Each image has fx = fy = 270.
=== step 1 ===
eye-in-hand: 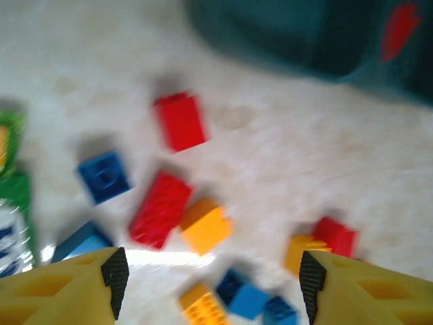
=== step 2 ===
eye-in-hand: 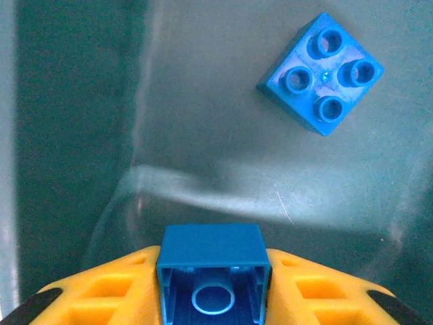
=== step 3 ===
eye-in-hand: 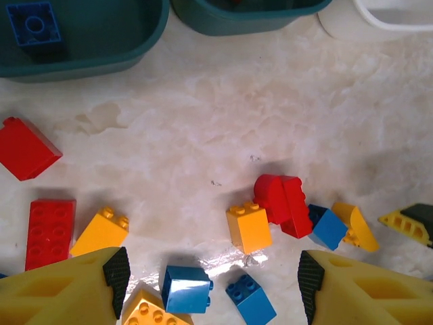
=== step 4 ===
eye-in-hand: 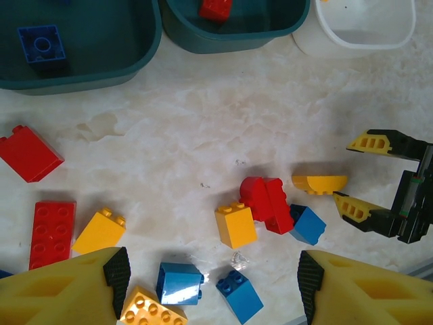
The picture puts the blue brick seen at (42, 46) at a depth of 24.1 cm.
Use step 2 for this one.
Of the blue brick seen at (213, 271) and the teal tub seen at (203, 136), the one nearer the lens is the blue brick.
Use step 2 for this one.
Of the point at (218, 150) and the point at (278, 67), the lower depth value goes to the point at (278, 67).
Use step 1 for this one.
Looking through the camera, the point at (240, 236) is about 28.5 cm away.
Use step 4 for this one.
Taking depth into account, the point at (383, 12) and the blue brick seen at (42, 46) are 43.5 cm apart.
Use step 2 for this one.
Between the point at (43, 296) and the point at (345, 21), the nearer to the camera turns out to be the point at (43, 296).
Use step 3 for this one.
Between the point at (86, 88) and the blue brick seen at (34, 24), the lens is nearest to the blue brick seen at (34, 24).
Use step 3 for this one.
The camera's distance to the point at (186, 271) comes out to 26.2 cm.
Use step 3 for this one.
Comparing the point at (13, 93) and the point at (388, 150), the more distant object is the point at (388, 150).
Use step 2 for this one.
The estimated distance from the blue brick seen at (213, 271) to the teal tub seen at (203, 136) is 6.1 cm.
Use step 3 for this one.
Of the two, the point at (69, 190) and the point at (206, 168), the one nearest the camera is the point at (69, 190).
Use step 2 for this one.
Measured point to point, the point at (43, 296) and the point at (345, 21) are 13.9 cm apart.
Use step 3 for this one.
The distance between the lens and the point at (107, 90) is 24.9 cm.
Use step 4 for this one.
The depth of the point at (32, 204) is 25.1 cm.
